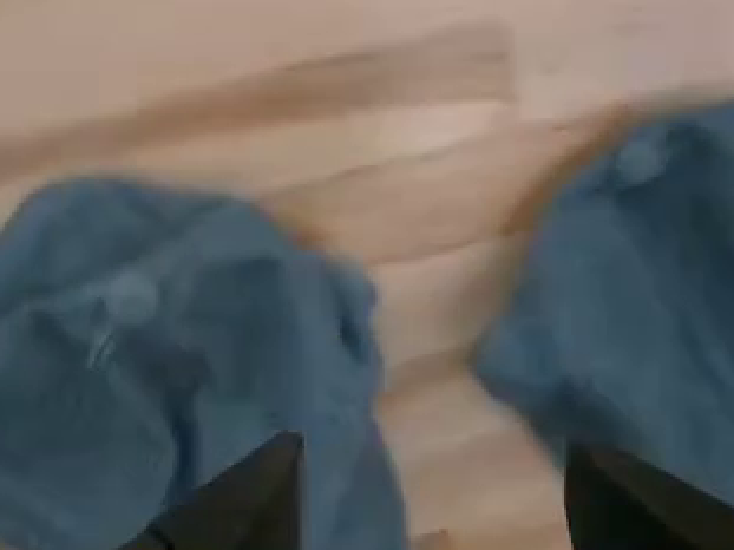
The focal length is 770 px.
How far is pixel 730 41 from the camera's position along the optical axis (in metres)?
0.35

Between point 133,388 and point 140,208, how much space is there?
66 mm

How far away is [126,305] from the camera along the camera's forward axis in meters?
0.27

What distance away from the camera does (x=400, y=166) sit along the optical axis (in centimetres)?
34.0

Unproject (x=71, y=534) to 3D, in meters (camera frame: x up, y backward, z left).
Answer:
(-0.101, -0.291, 0.115)

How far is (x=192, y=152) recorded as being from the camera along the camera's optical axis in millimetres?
322

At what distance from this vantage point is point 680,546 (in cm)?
7.2

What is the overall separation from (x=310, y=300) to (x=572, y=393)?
118 mm

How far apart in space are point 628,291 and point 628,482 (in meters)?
0.25

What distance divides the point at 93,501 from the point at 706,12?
333mm

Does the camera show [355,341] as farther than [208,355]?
Yes

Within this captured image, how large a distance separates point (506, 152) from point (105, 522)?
9.06 inches

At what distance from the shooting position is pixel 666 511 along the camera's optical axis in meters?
0.08

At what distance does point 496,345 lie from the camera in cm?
31.3

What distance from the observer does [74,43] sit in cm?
30.3

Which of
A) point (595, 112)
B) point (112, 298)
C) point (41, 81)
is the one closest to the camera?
point (112, 298)

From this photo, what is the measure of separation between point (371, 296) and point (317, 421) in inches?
2.54

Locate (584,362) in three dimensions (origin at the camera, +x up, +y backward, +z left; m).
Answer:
(-0.037, -0.316, -0.090)

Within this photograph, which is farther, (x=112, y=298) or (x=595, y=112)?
(x=595, y=112)

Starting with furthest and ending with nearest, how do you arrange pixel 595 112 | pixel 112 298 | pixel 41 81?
pixel 595 112 → pixel 41 81 → pixel 112 298

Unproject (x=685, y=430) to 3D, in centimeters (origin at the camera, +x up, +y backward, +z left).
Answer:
(-7.0, -33.7, -14.3)

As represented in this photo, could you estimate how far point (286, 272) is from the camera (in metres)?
0.29
